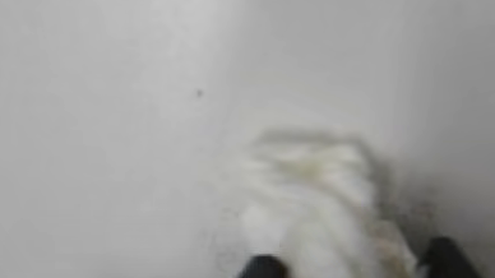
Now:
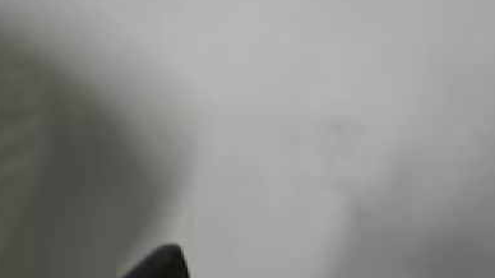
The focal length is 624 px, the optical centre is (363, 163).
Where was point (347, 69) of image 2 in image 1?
[368, 42]
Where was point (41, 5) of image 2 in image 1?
out of view
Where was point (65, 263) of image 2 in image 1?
out of view
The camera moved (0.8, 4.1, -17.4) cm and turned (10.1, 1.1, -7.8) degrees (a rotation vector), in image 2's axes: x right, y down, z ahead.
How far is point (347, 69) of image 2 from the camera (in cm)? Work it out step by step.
Match in image 1: (368, 42)
Lens distortion: small
Corrected for the turn = (368, 42) rotated by (-10.1, -1.1, 7.8) degrees = (365, 154)
Shift in y = 154 - 69 = 85 px
Pixels from centre = 154 - 163 = -9 px
Depth = (focal length * move down - pixels from centre * move ahead) / shift = (624 * 4.1 - (-9) * (-17.4)) / 85 = (2558.4 - 156.6) / 85 = 2401.8 / 85 = 28.3 cm
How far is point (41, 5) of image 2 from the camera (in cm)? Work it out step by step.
Match in image 1: out of view, so can't triangulate
Depth: about 28.2 cm
